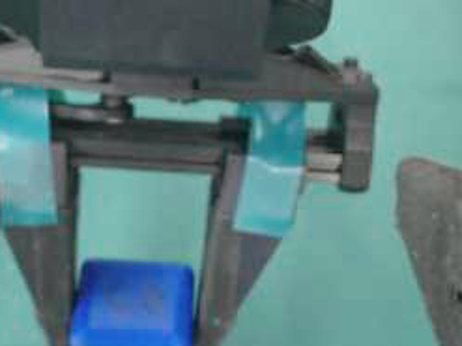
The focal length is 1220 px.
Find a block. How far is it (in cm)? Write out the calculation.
Location: (131, 337)
Endpoints: (70, 334), (192, 341)
Size in the image = sqrt((192 - 70)^2 + (341 - 334)^2) = 122 px
Physical size: about 3.6 cm
Depth = focal length * physical size / size in the image = 1220 * 3.6 / 122 = 36.0 cm
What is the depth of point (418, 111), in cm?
57.3
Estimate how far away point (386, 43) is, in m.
0.608
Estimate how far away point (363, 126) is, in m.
0.329
